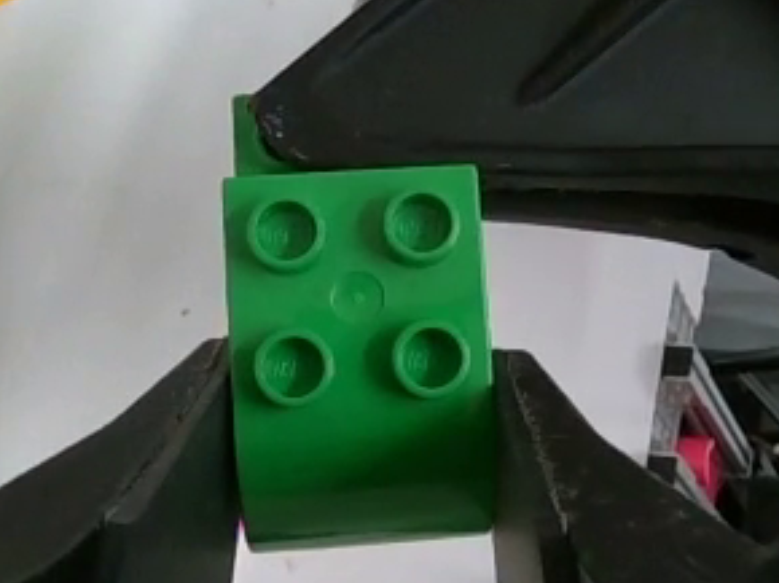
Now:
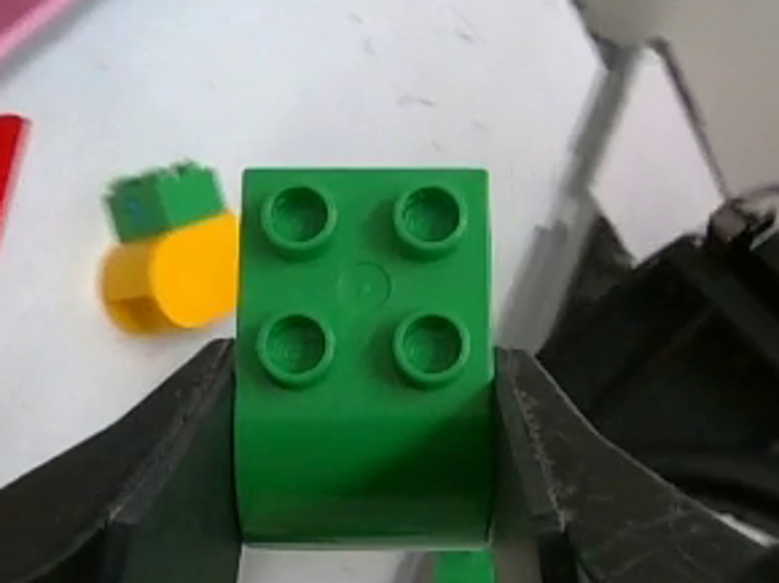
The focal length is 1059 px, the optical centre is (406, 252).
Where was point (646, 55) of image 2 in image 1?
out of view
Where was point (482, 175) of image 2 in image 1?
moved
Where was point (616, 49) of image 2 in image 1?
out of view
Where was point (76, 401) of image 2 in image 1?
out of view
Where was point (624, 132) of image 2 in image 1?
out of view
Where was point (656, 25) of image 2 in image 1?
out of view
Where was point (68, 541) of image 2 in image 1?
on the gripper
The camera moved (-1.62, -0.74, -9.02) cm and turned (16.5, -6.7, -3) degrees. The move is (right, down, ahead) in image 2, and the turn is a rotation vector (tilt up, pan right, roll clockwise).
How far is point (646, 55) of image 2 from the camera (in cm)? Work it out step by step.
Match in image 1: out of view, so can't triangulate
Depth: about 87.2 cm
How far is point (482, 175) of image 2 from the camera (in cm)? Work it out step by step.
Match in image 1: it moved, so can't triangulate
Depth: about 13.6 cm
